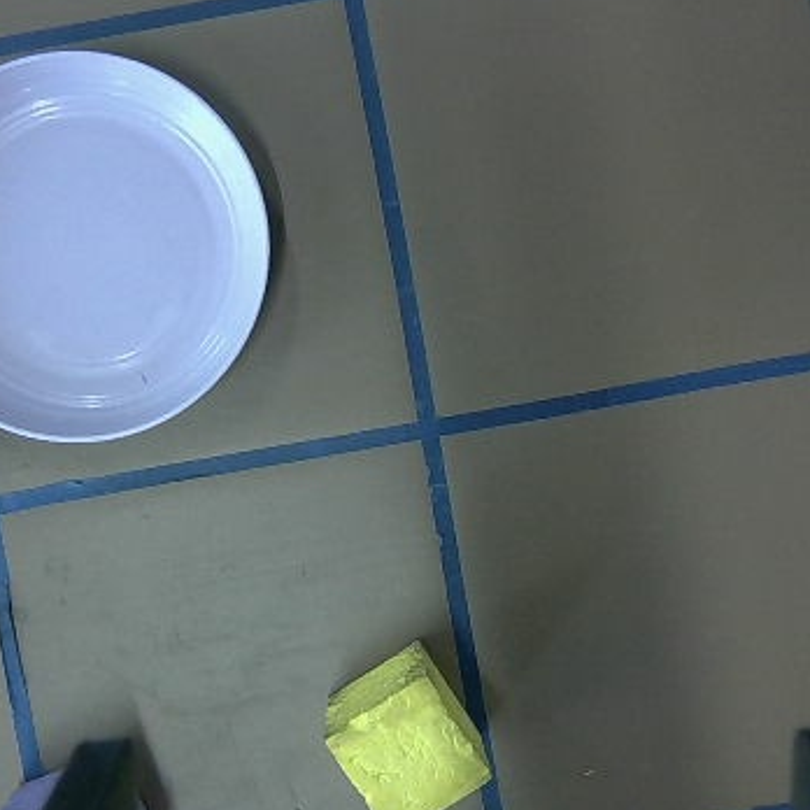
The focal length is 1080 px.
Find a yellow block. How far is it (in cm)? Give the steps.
Location: (403, 739)
Opposite edges: (364, 677), (446, 807)
Apparent size = sqrt((446 - 364)^2 + (807 - 677)^2) = 154 px
True size ≈ 7.5 cm
Depth = focal length * true size / apparent size = 1080 * 7.5 / 154 = 52.6 cm
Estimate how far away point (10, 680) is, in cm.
57.7
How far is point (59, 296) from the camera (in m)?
0.569
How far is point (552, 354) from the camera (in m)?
0.572
